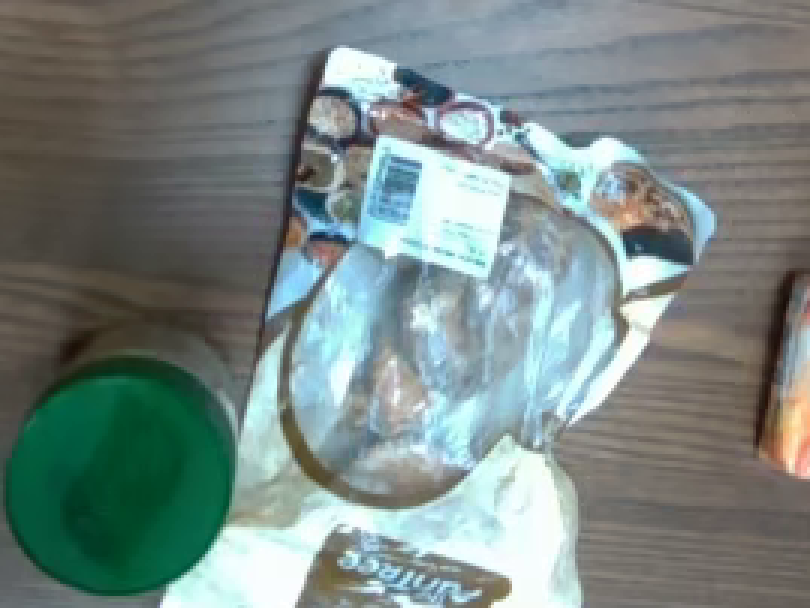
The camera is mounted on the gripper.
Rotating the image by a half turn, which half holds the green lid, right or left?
Right.

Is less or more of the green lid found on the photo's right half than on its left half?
Less.

